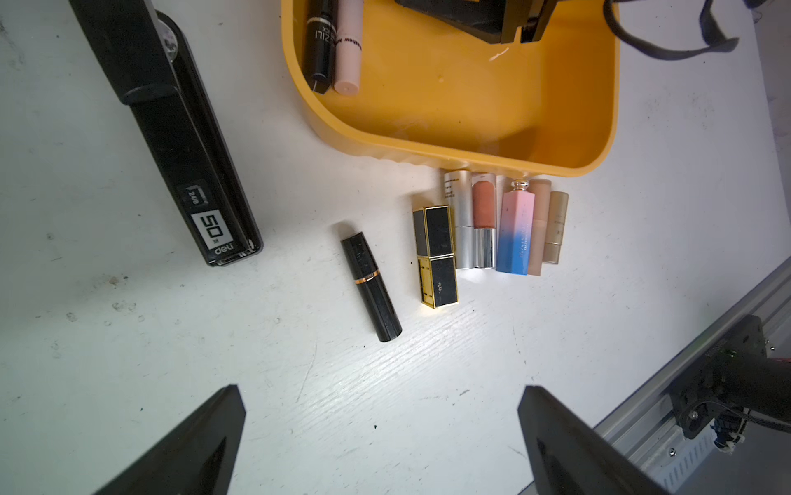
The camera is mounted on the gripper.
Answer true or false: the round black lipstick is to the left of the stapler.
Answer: false
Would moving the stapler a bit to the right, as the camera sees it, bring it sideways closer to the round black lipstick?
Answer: yes
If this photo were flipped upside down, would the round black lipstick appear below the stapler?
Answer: no
